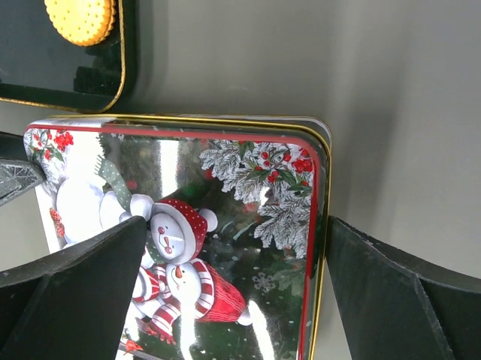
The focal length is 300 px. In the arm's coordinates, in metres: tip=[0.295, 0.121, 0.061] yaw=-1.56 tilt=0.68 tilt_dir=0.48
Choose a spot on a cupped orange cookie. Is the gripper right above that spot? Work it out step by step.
Cupped orange cookie: pixel (84, 22)
Going straight down, the gripper lands at: (233, 222)
Error right in the image ~ -0.109 m
Error up in the image ~ 0.106 m
Image right, in the arm's axes = (cos(yaw), sin(yaw)) = (cos(-1.56), sin(-1.56)) = (0.011, -1.000)
Image up, in the arm's axes = (-sin(yaw), cos(yaw)) = (1.000, 0.011)
Move = error right * image right + error up * image up = -0.109 * (0.011, -1.000) + 0.106 * (1.000, 0.011) = (0.105, 0.110) m
New position = tip + move = (0.295, 0.121) + (0.105, 0.110) = (0.400, 0.231) m
Distance to move = sqrt(0.105**2 + 0.110**2) = 0.152 m
Lined up (within 0.02 m)? 0.152 >= 0.02, so no
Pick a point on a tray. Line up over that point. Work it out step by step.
Tray: pixel (229, 190)
Going straight down, the gripper lands at: (233, 222)
Error right in the image ~ 0.004 m
Error up in the image ~ 0.022 m
Image right, in the arm's axes = (cos(yaw), sin(yaw)) = (cos(-1.56), sin(-1.56)) = (0.011, -1.000)
Image up, in the arm's axes = (-sin(yaw), cos(yaw)) = (1.000, 0.011)
Move = error right * image right + error up * image up = 0.004 * (0.011, -1.000) + 0.022 * (1.000, 0.011) = (0.022, -0.004) m
New position = tip + move = (0.295, 0.121) + (0.022, -0.004) = (0.317, 0.117) m
Distance to move = sqrt(0.022**2 + (-0.004)**2) = 0.022 m
Lined up already (within 0.02 m)? 0.022 >= 0.02, so no
